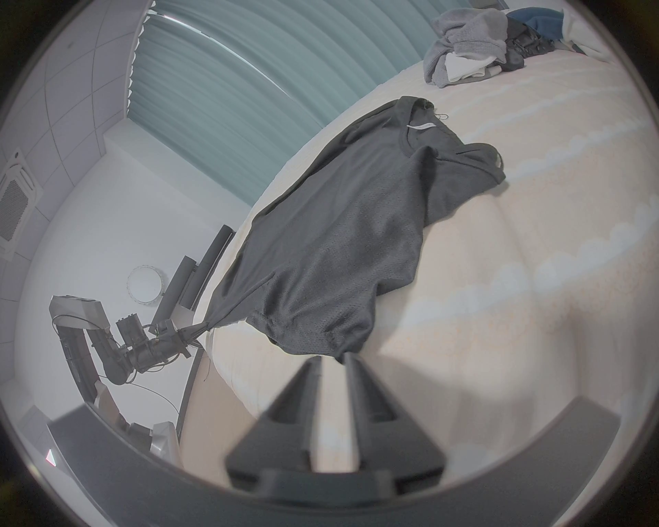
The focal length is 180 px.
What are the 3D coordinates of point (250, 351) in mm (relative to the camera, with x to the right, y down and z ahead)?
(-99, 111, 199)

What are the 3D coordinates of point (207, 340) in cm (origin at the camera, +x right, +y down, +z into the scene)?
(-32.4, 20.7, 39.5)

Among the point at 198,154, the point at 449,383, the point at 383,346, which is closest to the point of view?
the point at 449,383

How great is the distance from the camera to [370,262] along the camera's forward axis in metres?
0.129

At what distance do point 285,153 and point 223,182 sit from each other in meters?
1.094

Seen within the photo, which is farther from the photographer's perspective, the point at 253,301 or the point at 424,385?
the point at 253,301

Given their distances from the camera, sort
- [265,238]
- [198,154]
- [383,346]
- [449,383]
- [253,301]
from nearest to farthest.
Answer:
[449,383] < [383,346] < [253,301] < [265,238] < [198,154]

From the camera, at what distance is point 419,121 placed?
0.592 feet

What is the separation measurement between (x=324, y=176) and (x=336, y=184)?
3.31 inches

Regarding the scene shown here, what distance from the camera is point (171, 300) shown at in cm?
164.3

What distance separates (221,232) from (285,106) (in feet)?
5.533

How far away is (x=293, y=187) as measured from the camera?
45.2cm

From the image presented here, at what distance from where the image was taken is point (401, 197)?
0.397 feet

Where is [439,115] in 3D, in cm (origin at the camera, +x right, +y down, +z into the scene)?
(14.6, -19.4, 16.7)

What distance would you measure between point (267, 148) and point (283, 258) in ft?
6.488

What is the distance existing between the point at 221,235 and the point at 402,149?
247.1 cm

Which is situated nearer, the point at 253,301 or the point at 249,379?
the point at 249,379

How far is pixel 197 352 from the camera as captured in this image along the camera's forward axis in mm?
1751

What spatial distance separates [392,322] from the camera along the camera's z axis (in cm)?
10.1

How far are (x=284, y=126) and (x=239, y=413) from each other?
2.321m

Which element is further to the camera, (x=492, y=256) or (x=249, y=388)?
(x=249, y=388)

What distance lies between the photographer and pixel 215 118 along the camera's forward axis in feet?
4.434

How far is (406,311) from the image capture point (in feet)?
0.323
